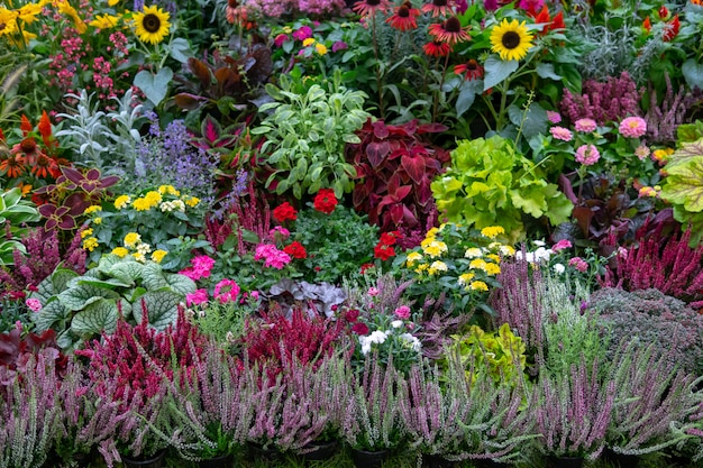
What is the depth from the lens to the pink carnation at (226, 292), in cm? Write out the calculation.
Opposite edges: (213, 290), (240, 290)
Real size parallel to the image plane ~ 12.0 cm
Size in pixels = 240 - 213 = 27 px
Focal length ~ 770 px
Depth = focal length * real size / size in pixels = 770 * 12.0 / 27 = 342.2 cm
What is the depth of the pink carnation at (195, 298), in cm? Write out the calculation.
Opposite edges: (185, 299), (208, 295)
Real size parallel to the image plane ~ 10.3 cm
Size in pixels = sqrt((208 - 185)**2 + (299 - 295)**2) = 23 px
Depth = focal length * real size / size in pixels = 770 * 10.3 / 23 = 344.8 cm
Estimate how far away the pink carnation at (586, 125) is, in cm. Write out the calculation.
Opposite edges: (574, 125), (597, 125)
Real size parallel to the image plane ~ 13.1 cm
Size in pixels = 597 - 574 = 23 px
Depth = focal length * real size / size in pixels = 770 * 13.1 / 23 = 438.6 cm
